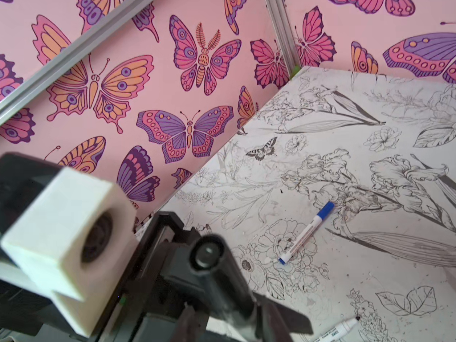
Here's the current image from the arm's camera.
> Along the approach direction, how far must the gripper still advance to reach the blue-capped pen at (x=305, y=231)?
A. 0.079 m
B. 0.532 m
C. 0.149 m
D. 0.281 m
D
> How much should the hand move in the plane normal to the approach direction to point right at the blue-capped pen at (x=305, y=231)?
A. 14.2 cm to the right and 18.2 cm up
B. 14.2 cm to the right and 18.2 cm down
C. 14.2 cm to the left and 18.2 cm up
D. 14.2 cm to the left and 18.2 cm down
B
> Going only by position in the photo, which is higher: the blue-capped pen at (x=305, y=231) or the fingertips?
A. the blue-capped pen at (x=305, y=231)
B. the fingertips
A
